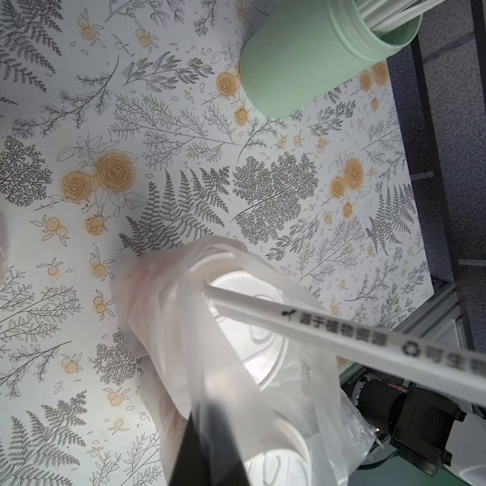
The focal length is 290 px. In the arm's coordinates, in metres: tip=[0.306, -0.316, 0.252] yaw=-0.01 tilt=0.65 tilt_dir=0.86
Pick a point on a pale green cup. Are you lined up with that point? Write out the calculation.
Pale green cup: pixel (313, 46)
Where the gripper would land if lowered straight down: (108, 306)
Offset right in the image ≈ 0.161 m
Offset up in the image ≈ 0.226 m
Image right, in the arm's axes = (cos(yaw), sin(yaw)) = (cos(-0.01), sin(-0.01)) = (1.000, -0.010)
Image up, in the arm's axes = (-sin(yaw), cos(yaw)) = (0.010, 1.000)
Move = offset right × image right + offset up × image up = 0.161 × (1.000, -0.010) + 0.226 × (0.010, 1.000) = (0.163, 0.224) m
Target = tip + move = (0.306, -0.316) + (0.163, 0.224) = (0.469, -0.092) m
Length of the move = √(0.163² + 0.224²) = 0.277 m
Lined up (within 0.02 m)? 0.277 ≥ 0.02, so no
